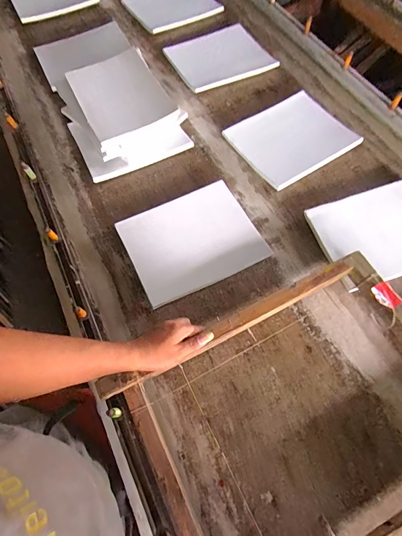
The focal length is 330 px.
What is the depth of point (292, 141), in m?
0.82
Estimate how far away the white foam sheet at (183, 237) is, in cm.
72.2
